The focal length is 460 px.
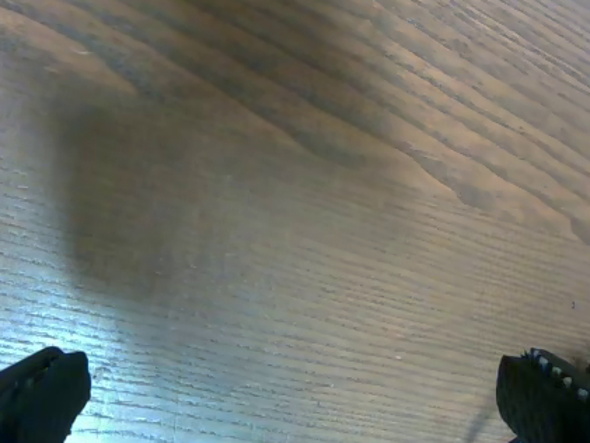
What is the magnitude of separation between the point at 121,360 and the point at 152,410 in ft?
0.080

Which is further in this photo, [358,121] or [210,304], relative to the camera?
[358,121]

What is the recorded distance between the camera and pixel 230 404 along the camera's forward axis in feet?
0.646

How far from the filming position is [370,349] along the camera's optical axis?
0.218m

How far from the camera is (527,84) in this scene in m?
0.247

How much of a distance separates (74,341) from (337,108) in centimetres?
14.8

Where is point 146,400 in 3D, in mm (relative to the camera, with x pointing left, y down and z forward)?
(60, 73, 186)

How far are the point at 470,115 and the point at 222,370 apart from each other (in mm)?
175

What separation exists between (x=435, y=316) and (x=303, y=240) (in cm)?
8.1

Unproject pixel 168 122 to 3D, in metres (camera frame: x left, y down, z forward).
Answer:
(0.052, -0.041, 0.187)

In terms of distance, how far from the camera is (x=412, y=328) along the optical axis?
0.226m

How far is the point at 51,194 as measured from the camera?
0.569 feet

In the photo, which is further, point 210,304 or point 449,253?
point 449,253

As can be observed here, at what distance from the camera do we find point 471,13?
0.770 ft

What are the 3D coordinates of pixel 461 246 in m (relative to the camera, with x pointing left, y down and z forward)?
(-0.086, 0.013, 0.234)

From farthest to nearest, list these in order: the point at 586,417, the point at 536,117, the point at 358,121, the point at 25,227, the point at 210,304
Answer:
the point at 536,117, the point at 358,121, the point at 210,304, the point at 25,227, the point at 586,417

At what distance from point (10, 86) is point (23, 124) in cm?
1.5

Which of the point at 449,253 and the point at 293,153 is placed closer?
the point at 293,153

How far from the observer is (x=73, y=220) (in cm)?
17.6

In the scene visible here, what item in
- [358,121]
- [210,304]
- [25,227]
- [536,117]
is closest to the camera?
[25,227]

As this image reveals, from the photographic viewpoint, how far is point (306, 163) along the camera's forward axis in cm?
20.6

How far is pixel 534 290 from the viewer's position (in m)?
0.251

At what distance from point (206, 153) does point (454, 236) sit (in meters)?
0.131
